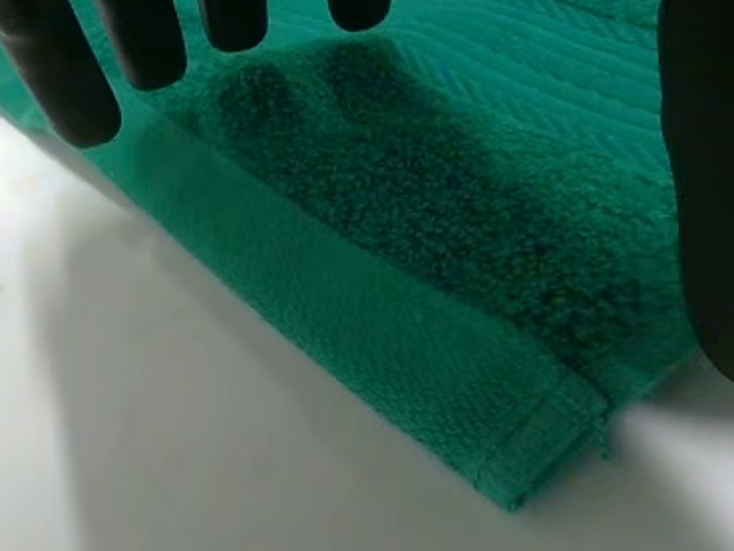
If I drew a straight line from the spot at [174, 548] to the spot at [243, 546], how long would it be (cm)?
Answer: 1.0 cm.
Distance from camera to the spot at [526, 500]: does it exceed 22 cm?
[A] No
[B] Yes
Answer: A
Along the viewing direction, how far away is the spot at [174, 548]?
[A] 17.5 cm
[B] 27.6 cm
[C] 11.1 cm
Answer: C
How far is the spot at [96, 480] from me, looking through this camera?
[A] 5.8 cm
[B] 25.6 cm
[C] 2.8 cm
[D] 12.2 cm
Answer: D
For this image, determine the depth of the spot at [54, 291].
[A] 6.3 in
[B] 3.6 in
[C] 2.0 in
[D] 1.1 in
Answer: A
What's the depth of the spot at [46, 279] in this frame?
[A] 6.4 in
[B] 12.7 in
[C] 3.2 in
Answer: A
